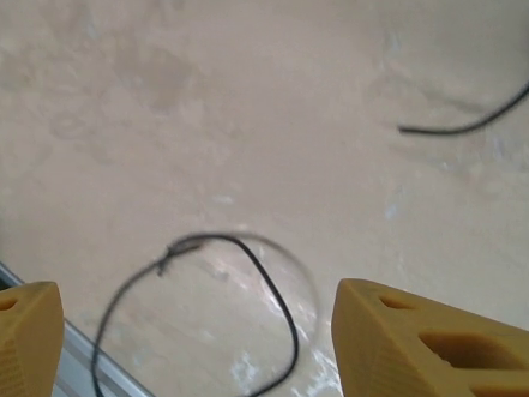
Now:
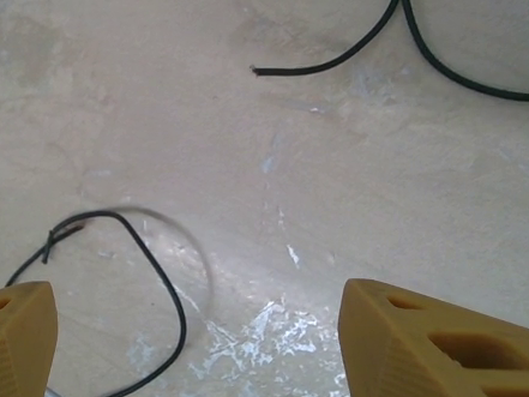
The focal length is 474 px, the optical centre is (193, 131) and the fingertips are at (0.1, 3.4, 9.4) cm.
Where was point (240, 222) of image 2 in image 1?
[358, 262]
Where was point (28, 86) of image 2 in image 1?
[158, 112]
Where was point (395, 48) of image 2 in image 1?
out of view
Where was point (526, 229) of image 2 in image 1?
out of view
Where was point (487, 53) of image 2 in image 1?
out of view
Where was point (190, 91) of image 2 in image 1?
[318, 135]
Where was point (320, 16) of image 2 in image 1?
[458, 79]
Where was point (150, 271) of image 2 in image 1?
[263, 296]
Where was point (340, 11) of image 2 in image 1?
[478, 77]
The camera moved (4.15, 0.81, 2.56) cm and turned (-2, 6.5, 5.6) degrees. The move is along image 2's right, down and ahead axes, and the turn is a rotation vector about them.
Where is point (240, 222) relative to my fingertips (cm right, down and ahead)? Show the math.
Match in image 1: (358, 262)
Lens distortion: small
With the camera's turn undone = (358, 262) rotated by (2, -6.5, -5.6) degrees = (309, 227)
Disparity in x = 309 - 240 = 69 px
Pixels from centre = 309 - 193 = 116 px
Depth = (focal length * move right - pixels from centre * move ahead) / disparity = (474 * 4.15 - 116 * 2.56) / 69 = (1967.1 - 296.96) / 69 = 1670.14 / 69 = 24.2 cm
Right of the camera = (x - centre x) * depth / focal length = (240 - 193) * 24.2 / 474 = 2.4 cm
Down from the camera = (y - centre y) * depth / focal length = (222 - 131) * 24.2 / 474 = 4.6 cm
Offset = (right, down, depth) - fingertips = (2.4, 4.6, 24.2) - (0.1, 3.4, 9.4) = (2.3, 1.2, 14.8) cm
Would the fingertips close on that exact spot? no
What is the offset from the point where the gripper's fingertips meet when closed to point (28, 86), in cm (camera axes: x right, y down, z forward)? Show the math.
Match in image 1: (158, 112)
Lens distortion: small
With the camera's turn undone = (158, 112) rotated by (2, -6.5, -5.6) degrees = (101, 101)
Disparity in x = 101 - 28 = 73 px
Pixels from centre = 101 - 193 = -92 px
Depth = (focal length * move right - pixels from centre * move ahead) / disparity = (474 * 4.15 - (-92) * 2.56) / 73 = (1967.1 - (-235.52)) / 73 = 2202.62 / 73 = 30.2 cm
Right of the camera = (x - centre x) * depth / focal length = (28 - 193) * 30.2 / 474 = -10.5 cm
Down from the camera = (y - centre y) * depth / focal length = (86 - 131) * 30.2 / 474 = -2.9 cm
Offset = (right, down, depth) - fingertips = (-10.5, -2.9, 30.2) - (0.1, 3.4, 9.4) = (-10.6, -6.3, 20.8) cm
Would the fingertips close on that exact spot? no
